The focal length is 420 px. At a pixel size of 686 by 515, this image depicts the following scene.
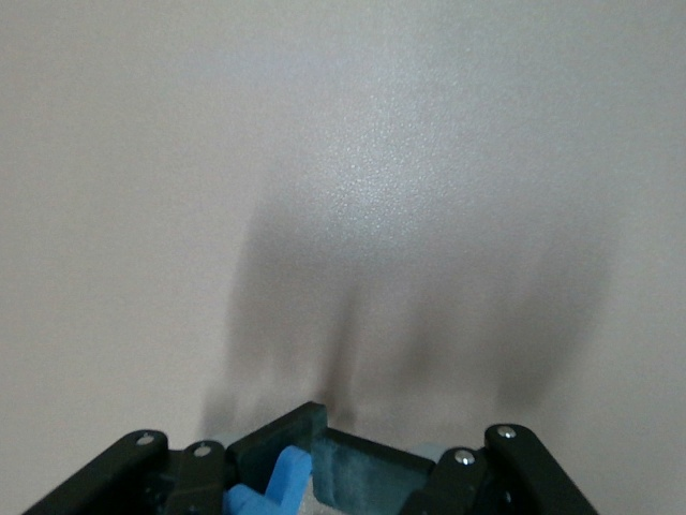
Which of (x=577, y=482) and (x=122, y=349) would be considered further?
(x=122, y=349)

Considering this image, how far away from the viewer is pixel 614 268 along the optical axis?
14.0 centimetres

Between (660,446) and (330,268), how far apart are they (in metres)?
0.128

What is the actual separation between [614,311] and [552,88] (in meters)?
0.079

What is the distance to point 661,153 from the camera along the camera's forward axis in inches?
5.40

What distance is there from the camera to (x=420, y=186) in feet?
0.484

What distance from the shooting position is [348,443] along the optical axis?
117 mm

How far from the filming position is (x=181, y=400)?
0.161m

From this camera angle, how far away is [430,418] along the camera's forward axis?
149 millimetres

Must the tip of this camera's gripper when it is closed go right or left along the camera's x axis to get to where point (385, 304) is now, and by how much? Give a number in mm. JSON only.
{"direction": "right", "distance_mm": 25}

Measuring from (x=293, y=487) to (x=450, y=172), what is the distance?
110mm

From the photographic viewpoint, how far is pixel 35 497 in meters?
0.170

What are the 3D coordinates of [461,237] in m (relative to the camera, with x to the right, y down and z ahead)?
(0.041, -0.008, 0.146)

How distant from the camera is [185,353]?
0.160m

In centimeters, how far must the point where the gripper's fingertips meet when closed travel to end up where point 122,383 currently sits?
7.9

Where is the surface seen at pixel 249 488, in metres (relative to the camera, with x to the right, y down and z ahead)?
(-0.021, 0.051, 0.091)

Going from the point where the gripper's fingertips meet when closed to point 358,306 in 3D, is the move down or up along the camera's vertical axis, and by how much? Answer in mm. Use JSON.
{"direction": "up", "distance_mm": 43}

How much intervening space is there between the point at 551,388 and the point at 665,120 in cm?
9.8

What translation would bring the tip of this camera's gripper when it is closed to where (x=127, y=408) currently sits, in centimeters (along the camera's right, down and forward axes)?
(-7.6, 0.0, 0.0)

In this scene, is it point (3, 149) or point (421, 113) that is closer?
point (421, 113)

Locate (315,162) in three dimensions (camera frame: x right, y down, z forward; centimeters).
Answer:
(-1.1, -3.5, 15.2)

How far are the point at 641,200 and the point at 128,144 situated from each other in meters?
0.188

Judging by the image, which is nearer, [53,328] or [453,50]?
[453,50]

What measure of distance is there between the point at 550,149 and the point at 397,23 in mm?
70

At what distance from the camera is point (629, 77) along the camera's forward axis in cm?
13.8
